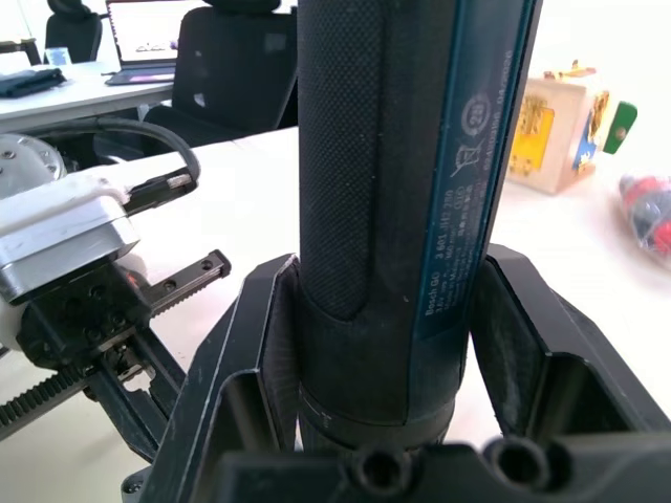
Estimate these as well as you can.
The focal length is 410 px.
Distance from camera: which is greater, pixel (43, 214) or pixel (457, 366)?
pixel (43, 214)
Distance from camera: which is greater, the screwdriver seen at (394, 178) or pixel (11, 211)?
pixel (11, 211)
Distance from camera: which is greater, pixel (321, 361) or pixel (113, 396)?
pixel (113, 396)
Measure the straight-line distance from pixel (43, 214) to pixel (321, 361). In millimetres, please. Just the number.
89
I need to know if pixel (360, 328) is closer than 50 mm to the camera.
No
